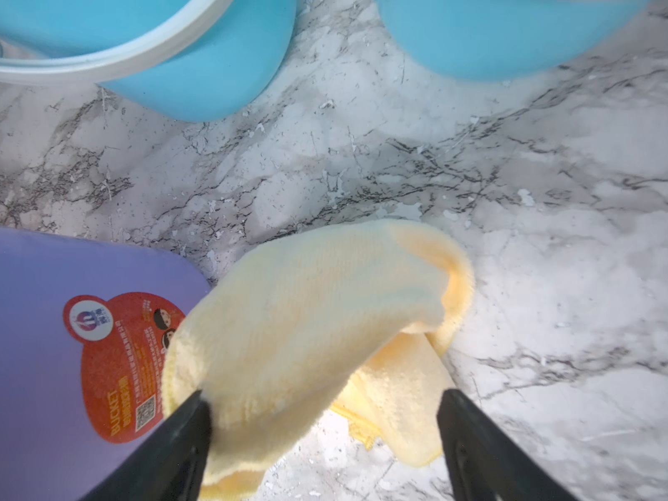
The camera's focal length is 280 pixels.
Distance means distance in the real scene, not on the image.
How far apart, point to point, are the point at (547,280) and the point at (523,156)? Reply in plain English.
Roughly 7.7 cm.

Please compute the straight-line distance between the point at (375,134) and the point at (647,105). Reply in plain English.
Somewhere around 16.0 cm.

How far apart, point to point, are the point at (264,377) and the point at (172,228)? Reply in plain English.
Straight line: 21.7 cm.

